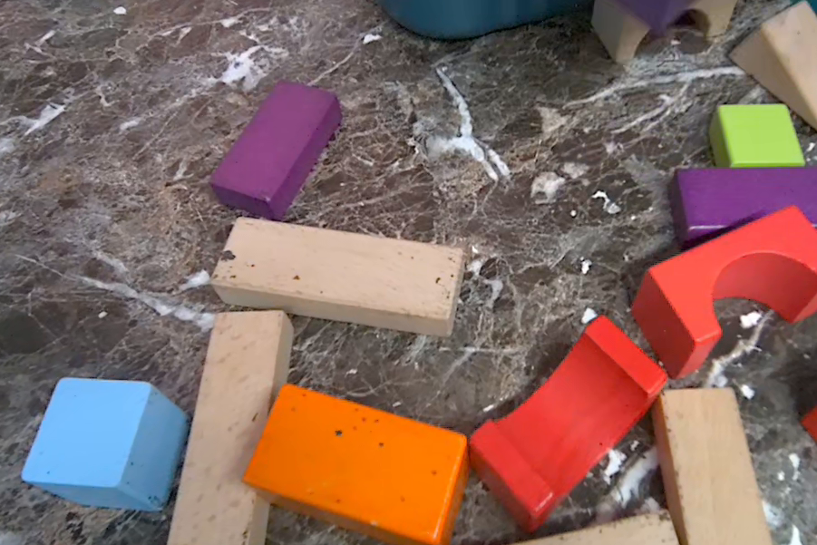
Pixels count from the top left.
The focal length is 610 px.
Query: If the tan bar tows the light blue cube at (105, 441) behind it, which way is the pair heading in the image, left or right?
Result: right
Query: If you read the photo like a line of English text, does the green cube at (755, 134) come after or before the middle?
Result: after
Query: From the camera's view, to catch the tan bar before it topples sideways into the light blue cube at (105, 441), put the support on its right or left side?
Result: left
Query: If you cropped rows off the top of the photo one at a time, which of the green cube at (755, 134) or the tan bar would disappear first?
Result: the green cube
Query: If the photo were rotated 360 degrees, which side would the green cube at (755, 134) end up on, left or right?
Result: right
